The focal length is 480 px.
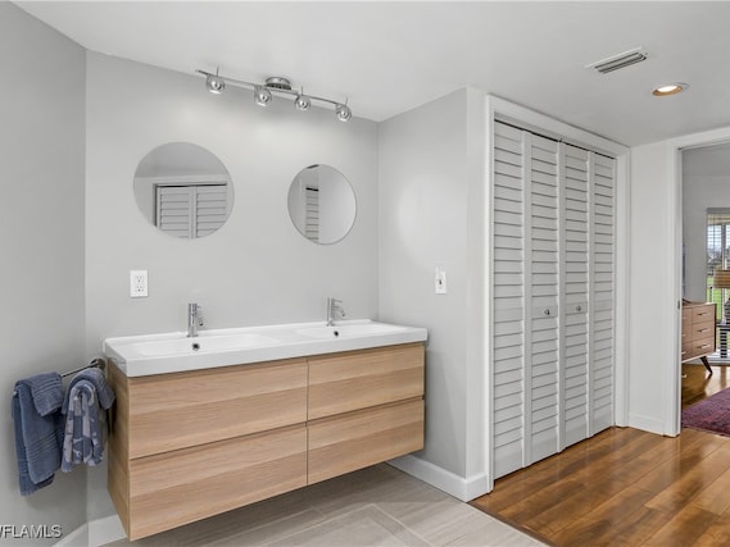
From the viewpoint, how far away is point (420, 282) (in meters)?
2.86

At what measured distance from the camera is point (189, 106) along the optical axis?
245 cm

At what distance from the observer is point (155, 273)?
7.77 feet

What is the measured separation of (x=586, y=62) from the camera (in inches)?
87.4

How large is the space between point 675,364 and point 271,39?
3477mm

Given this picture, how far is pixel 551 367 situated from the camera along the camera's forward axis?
10.1ft

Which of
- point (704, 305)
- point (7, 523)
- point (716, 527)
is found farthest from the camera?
point (704, 305)

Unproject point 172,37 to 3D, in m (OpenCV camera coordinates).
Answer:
(-0.82, -1.01, 2.07)

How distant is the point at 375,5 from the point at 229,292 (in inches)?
61.3

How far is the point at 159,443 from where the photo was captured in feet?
6.16

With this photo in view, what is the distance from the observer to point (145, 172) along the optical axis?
2.34 meters

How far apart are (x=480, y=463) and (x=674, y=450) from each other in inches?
61.4

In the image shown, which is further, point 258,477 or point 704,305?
point 704,305

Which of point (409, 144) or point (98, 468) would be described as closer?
point (98, 468)

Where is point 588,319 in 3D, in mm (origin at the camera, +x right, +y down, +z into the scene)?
(1612, 333, 3378)

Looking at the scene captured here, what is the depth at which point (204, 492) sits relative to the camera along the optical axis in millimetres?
1980

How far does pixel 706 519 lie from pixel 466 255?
176 cm

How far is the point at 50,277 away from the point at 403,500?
78.9 inches

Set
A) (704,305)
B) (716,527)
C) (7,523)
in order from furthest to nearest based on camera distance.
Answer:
1. (704,305)
2. (716,527)
3. (7,523)

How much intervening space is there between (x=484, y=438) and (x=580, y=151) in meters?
2.08

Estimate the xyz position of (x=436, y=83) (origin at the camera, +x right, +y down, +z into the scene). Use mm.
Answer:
(384, -1012, 2528)

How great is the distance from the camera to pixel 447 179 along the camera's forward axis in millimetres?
2681

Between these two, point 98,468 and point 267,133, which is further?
point 267,133
